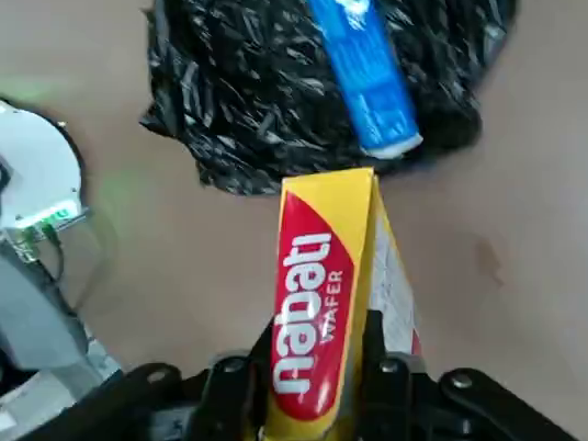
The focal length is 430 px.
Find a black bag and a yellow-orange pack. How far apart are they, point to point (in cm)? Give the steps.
Black bag: pixel (245, 89), depth ≈ 47.9 cm
Yellow-orange pack: pixel (340, 264), depth ≈ 11.7 cm
Offset in the image plane ≈ 18.0 cm
Depth offset = 47.9 - 11.7 = 36.2 cm
Straight-line distance = √(offset in the image plane² + depth offset²) = √(18.0² + 36.2²) = 40.4 cm
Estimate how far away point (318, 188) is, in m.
0.125
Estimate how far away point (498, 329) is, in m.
0.534
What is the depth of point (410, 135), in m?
0.400
